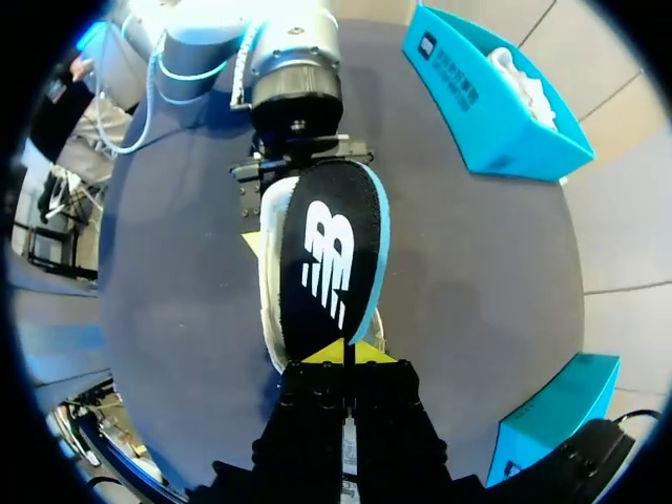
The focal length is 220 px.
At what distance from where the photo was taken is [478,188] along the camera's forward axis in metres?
0.28

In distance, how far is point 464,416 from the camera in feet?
0.74

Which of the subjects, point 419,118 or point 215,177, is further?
point 419,118

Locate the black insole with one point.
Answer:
(327, 263)

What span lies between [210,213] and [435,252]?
27.9cm

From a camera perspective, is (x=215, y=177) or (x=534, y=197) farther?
(x=534, y=197)

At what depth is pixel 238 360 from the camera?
208mm

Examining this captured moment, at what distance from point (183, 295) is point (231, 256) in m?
0.08

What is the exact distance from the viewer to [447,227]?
0.26 meters

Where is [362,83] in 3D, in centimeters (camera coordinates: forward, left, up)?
(28.9, -2.0, 29.6)

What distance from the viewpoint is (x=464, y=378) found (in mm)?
235

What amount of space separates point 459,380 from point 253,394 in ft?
0.84

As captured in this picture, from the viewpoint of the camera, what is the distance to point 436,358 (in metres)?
0.23

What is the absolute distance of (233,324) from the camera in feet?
0.70

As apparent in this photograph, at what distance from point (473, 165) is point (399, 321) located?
24.5 cm

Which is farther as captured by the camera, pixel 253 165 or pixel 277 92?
pixel 253 165

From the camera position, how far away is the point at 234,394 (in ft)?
0.65

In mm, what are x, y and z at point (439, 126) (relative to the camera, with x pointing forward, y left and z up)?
(290, -142, 212)
